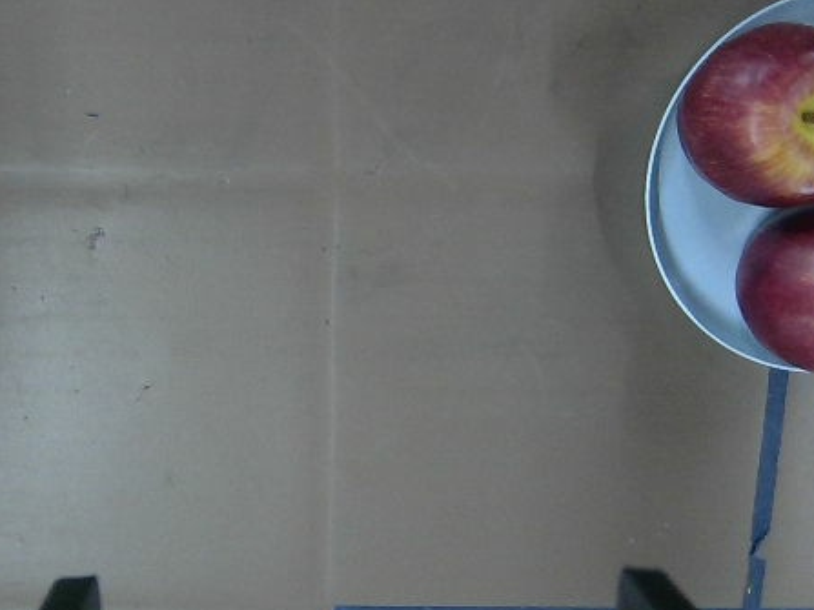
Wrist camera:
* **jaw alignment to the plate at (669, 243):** 16.7 cm right, then 5.5 cm up
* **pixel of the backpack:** no backpack in this image
